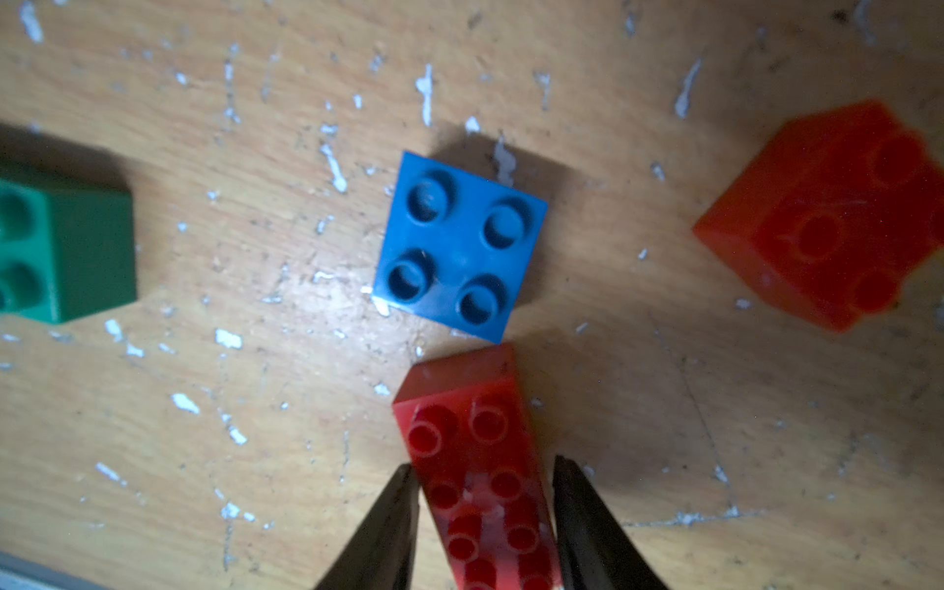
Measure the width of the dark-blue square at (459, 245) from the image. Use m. 0.032
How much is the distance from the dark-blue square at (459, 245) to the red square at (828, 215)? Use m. 0.071
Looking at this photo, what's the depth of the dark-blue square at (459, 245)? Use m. 0.073
